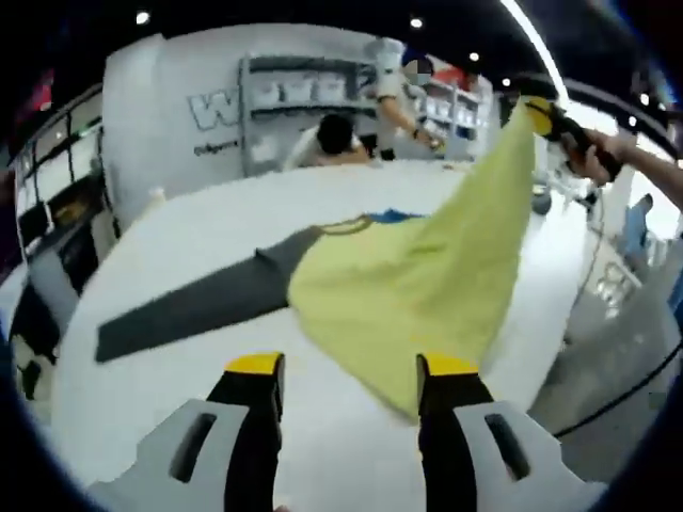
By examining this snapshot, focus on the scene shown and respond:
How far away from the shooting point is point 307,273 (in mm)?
327

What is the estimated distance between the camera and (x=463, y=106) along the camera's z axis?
314.9cm

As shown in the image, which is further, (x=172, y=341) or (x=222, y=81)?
(x=222, y=81)

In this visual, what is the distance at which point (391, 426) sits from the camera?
5.89 inches

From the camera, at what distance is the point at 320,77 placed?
230.7 cm

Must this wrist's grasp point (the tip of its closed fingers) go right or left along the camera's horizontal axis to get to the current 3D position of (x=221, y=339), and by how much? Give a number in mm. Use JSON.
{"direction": "left", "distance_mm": 142}

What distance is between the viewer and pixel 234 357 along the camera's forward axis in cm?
20.3

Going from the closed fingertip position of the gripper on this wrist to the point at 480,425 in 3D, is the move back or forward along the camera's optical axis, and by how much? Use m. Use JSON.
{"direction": "back", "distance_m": 0.076}

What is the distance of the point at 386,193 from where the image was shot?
0.707 m

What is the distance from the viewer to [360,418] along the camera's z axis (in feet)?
0.516

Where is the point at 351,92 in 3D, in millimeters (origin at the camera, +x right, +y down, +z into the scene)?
(65, -2356, 2627)

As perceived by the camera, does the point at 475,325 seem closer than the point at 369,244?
Yes

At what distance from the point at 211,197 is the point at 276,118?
2.157m

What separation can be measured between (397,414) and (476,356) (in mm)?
100

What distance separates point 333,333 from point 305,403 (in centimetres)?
8.7

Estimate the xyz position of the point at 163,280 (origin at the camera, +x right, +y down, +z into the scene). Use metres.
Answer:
(-0.325, 0.041, 0.305)

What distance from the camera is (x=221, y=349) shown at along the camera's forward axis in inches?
8.24

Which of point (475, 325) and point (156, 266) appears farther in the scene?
point (156, 266)

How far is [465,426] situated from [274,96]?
2.452 metres

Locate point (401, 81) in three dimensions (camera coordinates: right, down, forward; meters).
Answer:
(0.412, -1.323, 1.300)

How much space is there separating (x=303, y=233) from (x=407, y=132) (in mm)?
1377

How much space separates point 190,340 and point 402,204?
0.585 m

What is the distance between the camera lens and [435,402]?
0.066 m

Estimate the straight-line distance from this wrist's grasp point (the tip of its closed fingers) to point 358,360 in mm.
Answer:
101

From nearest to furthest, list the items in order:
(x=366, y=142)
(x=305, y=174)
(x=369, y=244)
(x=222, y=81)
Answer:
1. (x=369, y=244)
2. (x=305, y=174)
3. (x=222, y=81)
4. (x=366, y=142)

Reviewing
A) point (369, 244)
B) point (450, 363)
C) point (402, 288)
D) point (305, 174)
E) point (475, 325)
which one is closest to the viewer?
point (450, 363)

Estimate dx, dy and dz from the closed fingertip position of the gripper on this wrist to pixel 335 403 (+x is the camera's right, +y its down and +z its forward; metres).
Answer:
(-0.008, 0.078, 0.045)
